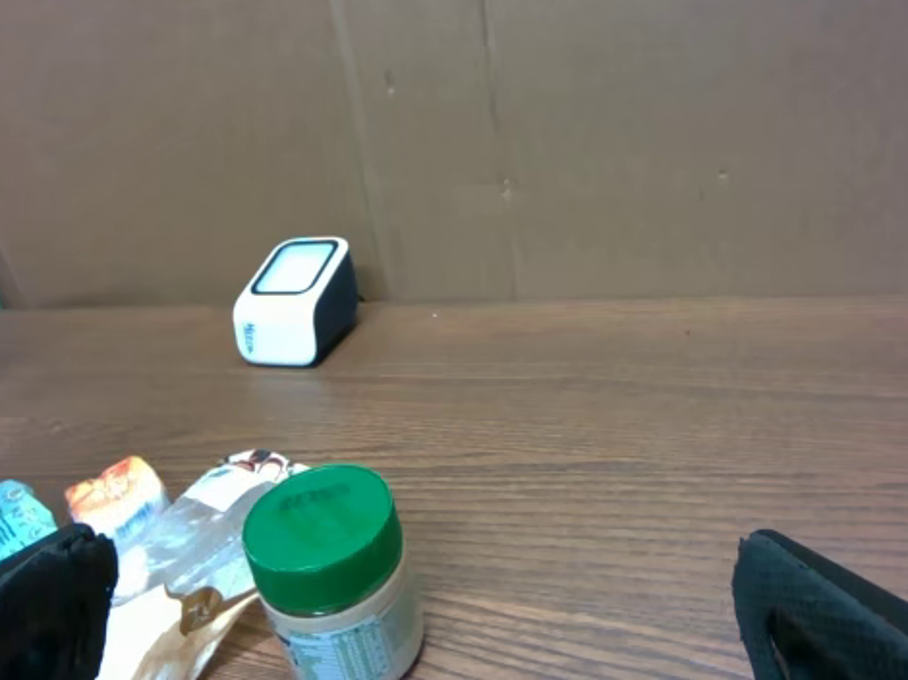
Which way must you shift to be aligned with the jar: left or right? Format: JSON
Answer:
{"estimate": "left"}
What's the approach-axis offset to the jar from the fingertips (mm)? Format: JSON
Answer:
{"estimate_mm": 125}
